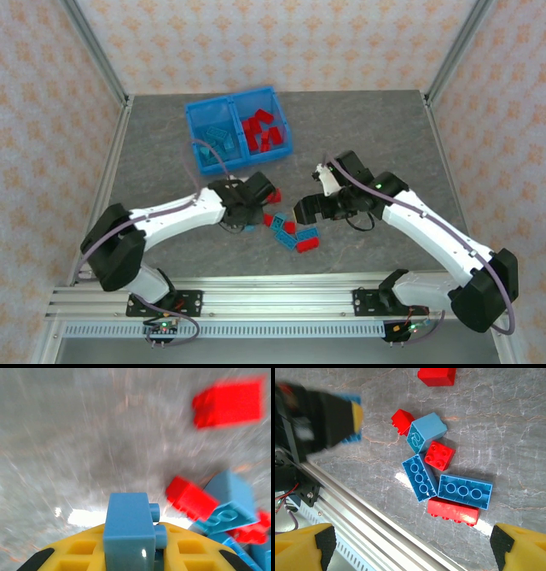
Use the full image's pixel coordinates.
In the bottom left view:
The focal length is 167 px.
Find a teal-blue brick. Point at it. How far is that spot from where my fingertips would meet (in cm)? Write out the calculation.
Where the fingertips would meet: at (135, 531), depth: about 9.4 cm
Teal-blue brick: at (127, 529), depth: about 6.6 cm
Forward = object depth - fingertip depth = 6.6 - 9.4 = -2.8 cm
Right of the fingertips: about -0.4 cm
Down from the fingertips: about -1.1 cm
Total distance = sqrt(forward^2 + right^2 + down^2) = sqrt((-2.8)^2 + (-0.4)^2 + (-1.1)^2) = 3.0 cm
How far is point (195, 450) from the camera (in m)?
0.158
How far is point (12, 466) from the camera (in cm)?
14.3
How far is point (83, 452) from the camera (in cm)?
14.7
